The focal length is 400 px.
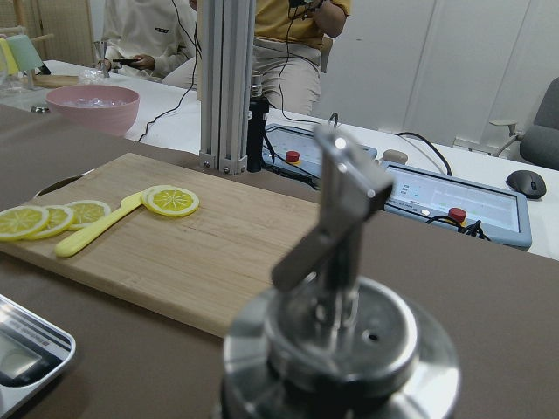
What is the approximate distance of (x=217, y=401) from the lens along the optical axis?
28.4 cm

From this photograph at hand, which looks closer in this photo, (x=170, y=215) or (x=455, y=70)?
(x=170, y=215)

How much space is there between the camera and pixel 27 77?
1.14 metres

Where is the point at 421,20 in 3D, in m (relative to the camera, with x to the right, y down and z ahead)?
(0.720, -0.960, 2.061)

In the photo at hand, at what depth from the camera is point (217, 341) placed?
32.9 centimetres

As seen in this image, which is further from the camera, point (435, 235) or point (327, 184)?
point (435, 235)

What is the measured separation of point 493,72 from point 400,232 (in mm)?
1939

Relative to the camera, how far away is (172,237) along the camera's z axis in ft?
1.38

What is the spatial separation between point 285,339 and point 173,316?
0.20 metres

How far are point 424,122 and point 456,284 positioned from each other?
2.04 meters

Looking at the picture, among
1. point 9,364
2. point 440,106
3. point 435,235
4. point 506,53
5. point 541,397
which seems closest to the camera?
point 9,364

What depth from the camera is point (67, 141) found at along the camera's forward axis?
0.64m

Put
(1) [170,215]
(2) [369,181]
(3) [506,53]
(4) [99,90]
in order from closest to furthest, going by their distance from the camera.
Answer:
1. (2) [369,181]
2. (1) [170,215]
3. (4) [99,90]
4. (3) [506,53]

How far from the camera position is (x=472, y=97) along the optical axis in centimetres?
213.5

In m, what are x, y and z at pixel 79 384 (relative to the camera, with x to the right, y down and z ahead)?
(-0.141, 0.124, 0.283)

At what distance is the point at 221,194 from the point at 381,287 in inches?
13.49

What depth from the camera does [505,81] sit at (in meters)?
2.04

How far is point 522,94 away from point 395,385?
2.32 metres

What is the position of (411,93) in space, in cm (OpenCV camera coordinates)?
(72.5, -63.3, 223.3)

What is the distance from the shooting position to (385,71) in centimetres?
222.9

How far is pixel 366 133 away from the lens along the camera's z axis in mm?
1162

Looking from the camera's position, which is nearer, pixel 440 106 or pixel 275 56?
pixel 275 56

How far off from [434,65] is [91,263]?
2170mm
